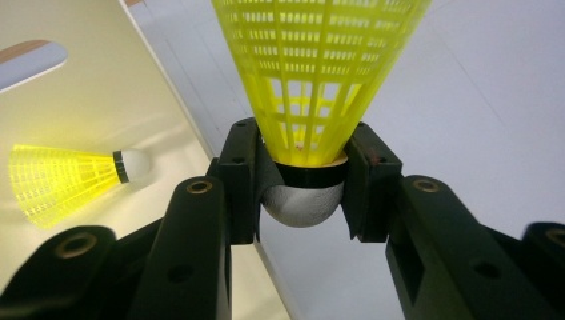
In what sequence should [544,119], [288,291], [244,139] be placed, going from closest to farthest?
[244,139] → [288,291] → [544,119]

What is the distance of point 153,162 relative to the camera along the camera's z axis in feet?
0.83

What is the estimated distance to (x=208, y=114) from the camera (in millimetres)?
268

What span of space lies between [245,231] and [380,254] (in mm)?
200

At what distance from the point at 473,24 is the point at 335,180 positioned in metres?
0.31

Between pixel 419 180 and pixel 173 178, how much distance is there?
216 mm

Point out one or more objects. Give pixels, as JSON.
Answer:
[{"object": "yellow shuttlecock", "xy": [313, 74]}]

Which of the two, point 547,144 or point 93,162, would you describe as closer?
point 93,162

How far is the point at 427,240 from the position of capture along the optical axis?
0.06 m

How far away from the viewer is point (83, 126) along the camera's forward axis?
0.768 ft

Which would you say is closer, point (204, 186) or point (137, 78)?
point (204, 186)

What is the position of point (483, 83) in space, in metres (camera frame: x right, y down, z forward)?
(0.201, -0.077, 0.287)

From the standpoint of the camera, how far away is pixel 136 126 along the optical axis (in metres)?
0.26

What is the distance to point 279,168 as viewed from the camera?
9.6 cm

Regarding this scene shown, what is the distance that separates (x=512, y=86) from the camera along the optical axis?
0.947 ft

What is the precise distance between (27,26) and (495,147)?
1.189 ft

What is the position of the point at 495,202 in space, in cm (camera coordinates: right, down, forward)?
(19.7, 3.9, 26.6)

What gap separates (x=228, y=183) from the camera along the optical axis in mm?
83
